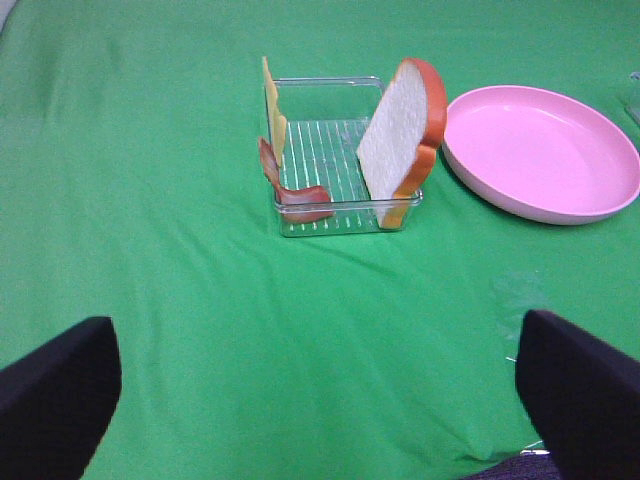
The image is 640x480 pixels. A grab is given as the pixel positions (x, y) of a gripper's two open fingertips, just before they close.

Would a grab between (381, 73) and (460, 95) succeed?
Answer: No

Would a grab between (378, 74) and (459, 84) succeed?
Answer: No

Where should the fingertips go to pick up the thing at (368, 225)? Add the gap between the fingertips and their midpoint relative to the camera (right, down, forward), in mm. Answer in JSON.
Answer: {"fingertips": [[374, 86], [456, 108]], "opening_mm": 75, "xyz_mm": [86, -107, 439]}

